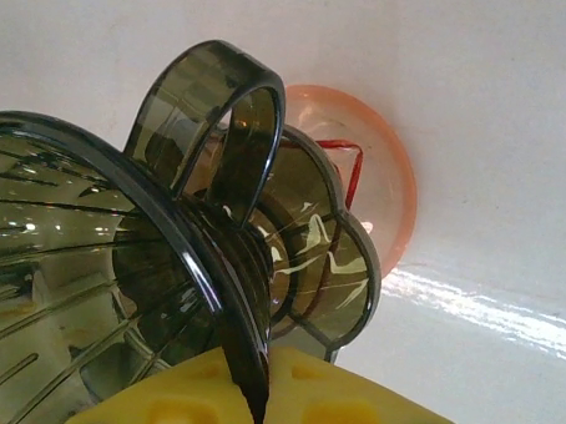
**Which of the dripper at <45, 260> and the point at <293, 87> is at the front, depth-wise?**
the dripper at <45, 260>

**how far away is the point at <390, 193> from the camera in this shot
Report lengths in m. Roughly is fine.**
around 0.23 meters

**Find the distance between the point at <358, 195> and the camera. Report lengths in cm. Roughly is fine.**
around 24 centimeters

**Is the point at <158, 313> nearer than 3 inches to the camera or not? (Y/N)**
N

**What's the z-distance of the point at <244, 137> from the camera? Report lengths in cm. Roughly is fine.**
around 11 centimeters

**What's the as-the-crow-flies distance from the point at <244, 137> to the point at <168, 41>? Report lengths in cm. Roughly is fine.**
around 17 centimeters

